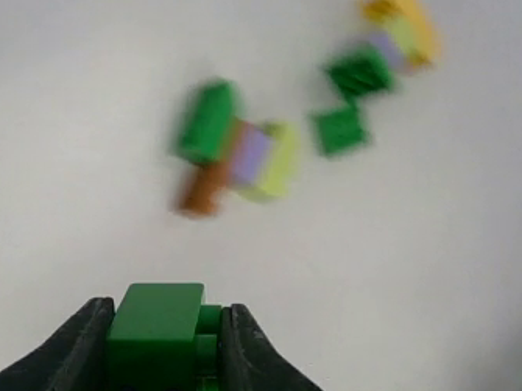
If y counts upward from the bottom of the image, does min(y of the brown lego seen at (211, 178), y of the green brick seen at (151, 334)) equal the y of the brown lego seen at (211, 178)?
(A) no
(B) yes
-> (A)
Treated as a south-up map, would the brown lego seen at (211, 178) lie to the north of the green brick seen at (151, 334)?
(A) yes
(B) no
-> (B)
